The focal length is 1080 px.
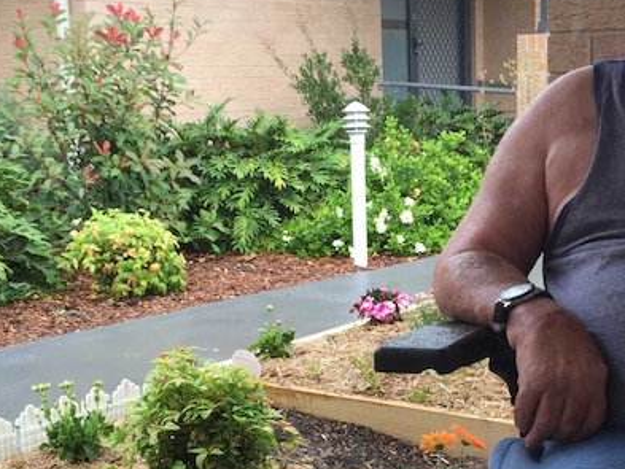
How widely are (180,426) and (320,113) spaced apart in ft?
23.6

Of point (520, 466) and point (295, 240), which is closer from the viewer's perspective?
point (520, 466)

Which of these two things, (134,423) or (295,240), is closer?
(134,423)

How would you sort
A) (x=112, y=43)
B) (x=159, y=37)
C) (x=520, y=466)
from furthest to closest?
(x=159, y=37) → (x=112, y=43) → (x=520, y=466)

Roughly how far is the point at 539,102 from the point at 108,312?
14.0ft

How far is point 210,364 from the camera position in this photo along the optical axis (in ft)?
10.1

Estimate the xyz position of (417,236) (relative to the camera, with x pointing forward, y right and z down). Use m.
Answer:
(7.57, 0.74, 0.01)

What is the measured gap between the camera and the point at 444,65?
41.4ft

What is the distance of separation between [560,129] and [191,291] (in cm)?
469

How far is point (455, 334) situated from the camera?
5.76 feet

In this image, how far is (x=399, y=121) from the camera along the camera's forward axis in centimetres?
988

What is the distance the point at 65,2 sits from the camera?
8.96 m

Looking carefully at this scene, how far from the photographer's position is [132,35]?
7.27 m

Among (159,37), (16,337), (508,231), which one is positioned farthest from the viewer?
(159,37)

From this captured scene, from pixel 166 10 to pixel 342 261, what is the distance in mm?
3270

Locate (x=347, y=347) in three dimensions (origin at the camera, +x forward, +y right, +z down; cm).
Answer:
(432, 14, 45)

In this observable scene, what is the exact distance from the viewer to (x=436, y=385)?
379 centimetres

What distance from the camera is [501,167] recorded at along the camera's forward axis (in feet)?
6.56

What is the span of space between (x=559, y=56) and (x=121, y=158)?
4.09m

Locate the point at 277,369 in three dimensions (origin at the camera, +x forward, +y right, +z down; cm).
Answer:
(407, -13, 51)

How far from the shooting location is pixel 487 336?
178cm

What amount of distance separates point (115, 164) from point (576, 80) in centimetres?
533

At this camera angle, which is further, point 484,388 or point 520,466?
point 484,388
